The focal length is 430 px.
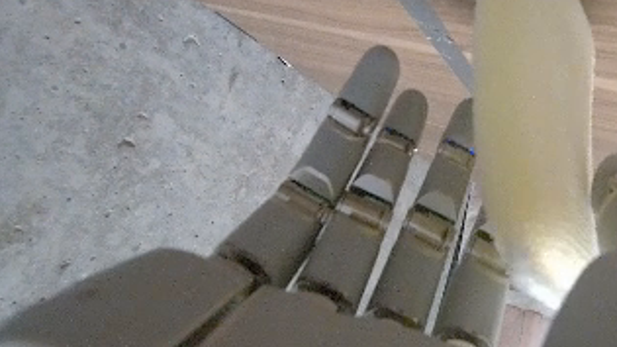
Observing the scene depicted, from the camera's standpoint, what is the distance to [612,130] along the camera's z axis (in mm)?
231

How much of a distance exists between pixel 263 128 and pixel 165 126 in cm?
9.3

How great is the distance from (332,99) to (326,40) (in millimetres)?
188

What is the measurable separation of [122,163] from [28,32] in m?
0.09

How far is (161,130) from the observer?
1.294 ft

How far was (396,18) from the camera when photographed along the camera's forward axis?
23.5 cm

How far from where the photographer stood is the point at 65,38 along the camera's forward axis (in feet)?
1.11

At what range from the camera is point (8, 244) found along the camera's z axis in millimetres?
346

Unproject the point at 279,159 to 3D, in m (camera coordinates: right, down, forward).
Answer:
(-0.025, -0.012, 0.483)

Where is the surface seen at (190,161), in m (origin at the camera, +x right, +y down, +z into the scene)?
(-0.091, -0.007, 0.416)

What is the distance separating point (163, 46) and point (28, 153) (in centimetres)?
10.9

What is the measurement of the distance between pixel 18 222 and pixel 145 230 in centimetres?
8.0

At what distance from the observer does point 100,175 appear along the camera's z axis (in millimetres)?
373

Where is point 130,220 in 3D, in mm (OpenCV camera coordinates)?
(-130, 36, 395)

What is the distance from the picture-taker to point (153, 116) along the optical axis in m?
0.39

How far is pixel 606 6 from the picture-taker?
5.41 inches

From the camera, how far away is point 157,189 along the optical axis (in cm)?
40.4
